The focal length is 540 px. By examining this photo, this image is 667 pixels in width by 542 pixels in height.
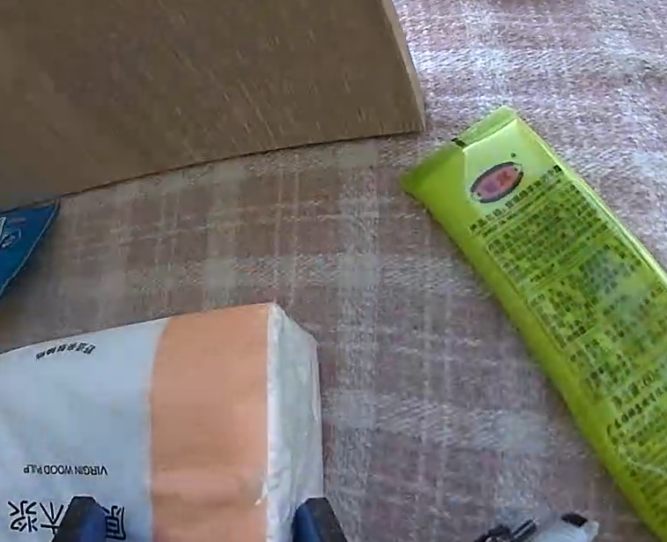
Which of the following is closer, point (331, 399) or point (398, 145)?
point (331, 399)

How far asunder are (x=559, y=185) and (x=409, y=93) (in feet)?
0.165

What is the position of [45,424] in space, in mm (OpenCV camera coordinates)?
(-69, 36, 113)

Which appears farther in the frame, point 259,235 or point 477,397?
point 259,235

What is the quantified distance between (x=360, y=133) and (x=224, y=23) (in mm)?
56

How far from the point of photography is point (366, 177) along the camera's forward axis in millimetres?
172

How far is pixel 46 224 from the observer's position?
0.213m

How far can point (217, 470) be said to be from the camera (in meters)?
0.100

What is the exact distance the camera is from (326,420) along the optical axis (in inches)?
5.82

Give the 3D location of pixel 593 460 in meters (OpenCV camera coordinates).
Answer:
(0.069, 0.043, 0.121)

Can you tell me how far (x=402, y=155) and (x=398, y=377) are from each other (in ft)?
0.229

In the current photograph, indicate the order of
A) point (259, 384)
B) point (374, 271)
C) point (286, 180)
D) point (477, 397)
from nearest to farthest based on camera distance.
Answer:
point (259, 384) → point (477, 397) → point (374, 271) → point (286, 180)

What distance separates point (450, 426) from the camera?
0.448ft

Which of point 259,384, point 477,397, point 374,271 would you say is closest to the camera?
point 259,384

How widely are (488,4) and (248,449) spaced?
0.576ft

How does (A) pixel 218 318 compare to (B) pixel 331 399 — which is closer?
(A) pixel 218 318

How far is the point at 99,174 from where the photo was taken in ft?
0.672

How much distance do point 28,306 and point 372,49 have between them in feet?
0.564

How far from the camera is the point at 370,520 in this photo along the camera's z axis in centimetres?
13.4

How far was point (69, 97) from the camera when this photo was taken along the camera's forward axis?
0.548 feet

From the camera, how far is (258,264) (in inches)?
6.82

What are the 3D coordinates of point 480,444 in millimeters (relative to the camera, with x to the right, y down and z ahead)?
(40, 43, 132)

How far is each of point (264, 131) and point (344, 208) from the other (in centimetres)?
3.8
